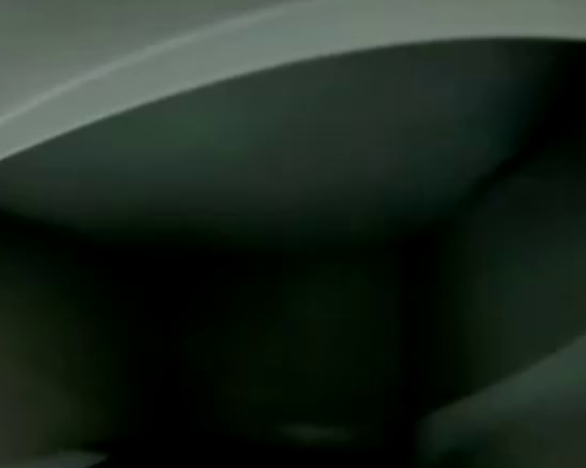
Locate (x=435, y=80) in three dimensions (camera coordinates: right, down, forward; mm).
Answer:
(44, -45, 96)

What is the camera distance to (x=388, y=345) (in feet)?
1.234

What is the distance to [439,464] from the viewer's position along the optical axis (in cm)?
23.0

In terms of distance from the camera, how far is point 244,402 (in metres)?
0.366

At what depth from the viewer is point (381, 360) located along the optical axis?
0.373 m

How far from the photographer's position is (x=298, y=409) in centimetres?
36.3

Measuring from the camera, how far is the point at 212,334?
38.4 cm

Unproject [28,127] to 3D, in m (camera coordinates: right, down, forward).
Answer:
(-0.041, -0.019, 0.040)

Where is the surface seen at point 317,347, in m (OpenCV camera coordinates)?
(0.033, 0.132, 0.378)

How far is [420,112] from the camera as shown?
114mm

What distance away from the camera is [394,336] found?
1.240 feet

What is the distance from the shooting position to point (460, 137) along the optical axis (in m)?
0.133
